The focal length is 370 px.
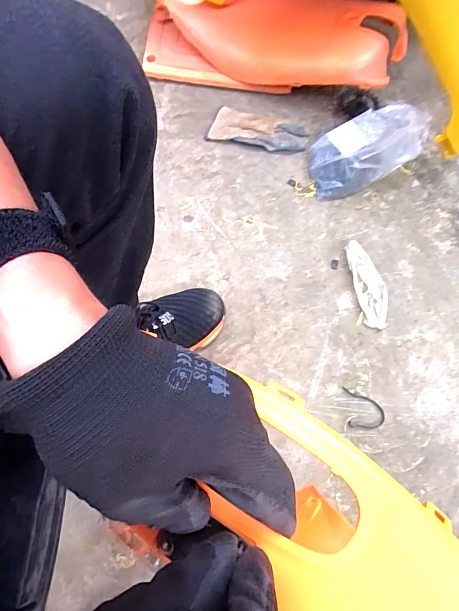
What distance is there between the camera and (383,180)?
0.752m

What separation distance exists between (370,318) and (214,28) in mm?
679

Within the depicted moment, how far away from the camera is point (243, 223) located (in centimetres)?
71.0

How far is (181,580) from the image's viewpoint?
0.554 feet

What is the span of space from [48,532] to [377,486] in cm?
51.3

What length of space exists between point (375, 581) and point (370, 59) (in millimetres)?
815

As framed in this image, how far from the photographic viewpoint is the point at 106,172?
9.69 inches

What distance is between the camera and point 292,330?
63.5 cm

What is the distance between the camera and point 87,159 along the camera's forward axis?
0.758ft

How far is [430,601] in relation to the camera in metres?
0.171

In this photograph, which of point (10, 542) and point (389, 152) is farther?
point (389, 152)

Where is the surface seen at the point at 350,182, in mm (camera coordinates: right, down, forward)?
(231, -236, 711)

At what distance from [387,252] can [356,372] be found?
0.242 meters

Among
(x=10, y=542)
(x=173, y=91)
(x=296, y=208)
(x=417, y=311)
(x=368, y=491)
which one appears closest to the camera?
(x=368, y=491)

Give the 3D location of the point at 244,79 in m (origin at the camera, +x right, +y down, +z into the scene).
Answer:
(0.033, -0.486, 0.799)

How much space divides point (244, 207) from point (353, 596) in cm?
64.7

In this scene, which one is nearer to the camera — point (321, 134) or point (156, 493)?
point (156, 493)

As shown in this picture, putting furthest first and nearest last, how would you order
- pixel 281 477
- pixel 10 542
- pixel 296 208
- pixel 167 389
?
1. pixel 296 208
2. pixel 10 542
3. pixel 281 477
4. pixel 167 389

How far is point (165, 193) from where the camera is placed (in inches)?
28.93

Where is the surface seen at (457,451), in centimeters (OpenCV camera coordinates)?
(35.1, 22.5, 57.4)

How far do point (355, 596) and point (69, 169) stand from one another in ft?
0.908

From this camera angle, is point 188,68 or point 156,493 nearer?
point 156,493

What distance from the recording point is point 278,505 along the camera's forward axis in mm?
167
